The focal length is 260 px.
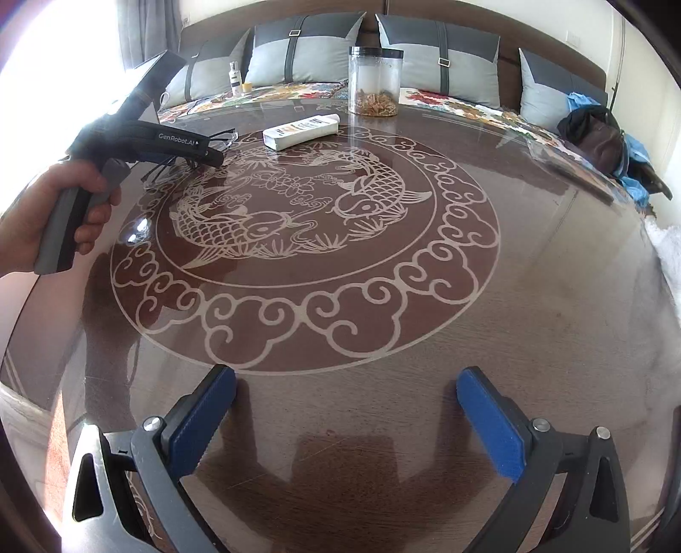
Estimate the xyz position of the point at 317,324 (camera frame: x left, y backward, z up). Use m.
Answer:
(0.014, -0.131, -0.016)

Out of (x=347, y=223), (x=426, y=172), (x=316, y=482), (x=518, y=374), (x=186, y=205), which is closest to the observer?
(x=316, y=482)

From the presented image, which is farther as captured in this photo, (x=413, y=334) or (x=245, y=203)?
(x=245, y=203)

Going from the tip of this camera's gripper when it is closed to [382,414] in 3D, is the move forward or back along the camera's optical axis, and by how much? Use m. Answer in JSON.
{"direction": "back", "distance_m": 0.025}

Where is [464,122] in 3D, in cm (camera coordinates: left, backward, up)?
(-21.5, -36.3, 30.5)

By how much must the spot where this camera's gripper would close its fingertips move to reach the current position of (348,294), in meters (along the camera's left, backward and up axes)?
(-0.001, -0.013, 0.035)

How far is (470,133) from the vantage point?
32.2 centimetres

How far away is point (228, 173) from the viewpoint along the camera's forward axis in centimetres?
23.0

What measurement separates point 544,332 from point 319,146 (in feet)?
0.90

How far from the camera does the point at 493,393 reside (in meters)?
0.08

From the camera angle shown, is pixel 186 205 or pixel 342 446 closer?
pixel 342 446

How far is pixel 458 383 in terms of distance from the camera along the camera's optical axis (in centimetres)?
10.8

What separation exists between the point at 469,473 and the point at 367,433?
51 millimetres

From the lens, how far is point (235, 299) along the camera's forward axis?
0.459ft

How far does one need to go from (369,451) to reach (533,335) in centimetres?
11.3

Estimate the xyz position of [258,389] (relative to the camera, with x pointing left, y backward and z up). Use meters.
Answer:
(0.040, -0.111, -0.045)

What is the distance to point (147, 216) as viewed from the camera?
195 mm

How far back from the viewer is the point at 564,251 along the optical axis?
169 millimetres

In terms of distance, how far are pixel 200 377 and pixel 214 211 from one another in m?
0.14

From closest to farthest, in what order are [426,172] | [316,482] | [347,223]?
[316,482]
[347,223]
[426,172]

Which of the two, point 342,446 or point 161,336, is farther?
point 161,336

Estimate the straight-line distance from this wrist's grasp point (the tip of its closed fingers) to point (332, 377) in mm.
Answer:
16

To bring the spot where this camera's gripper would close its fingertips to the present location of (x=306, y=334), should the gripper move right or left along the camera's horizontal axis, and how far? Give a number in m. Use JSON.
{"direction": "left", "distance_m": 0.020}

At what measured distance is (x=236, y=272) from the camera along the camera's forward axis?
15.1 centimetres

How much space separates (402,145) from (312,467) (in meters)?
0.31

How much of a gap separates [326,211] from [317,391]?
0.416ft

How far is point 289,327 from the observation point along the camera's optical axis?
130mm
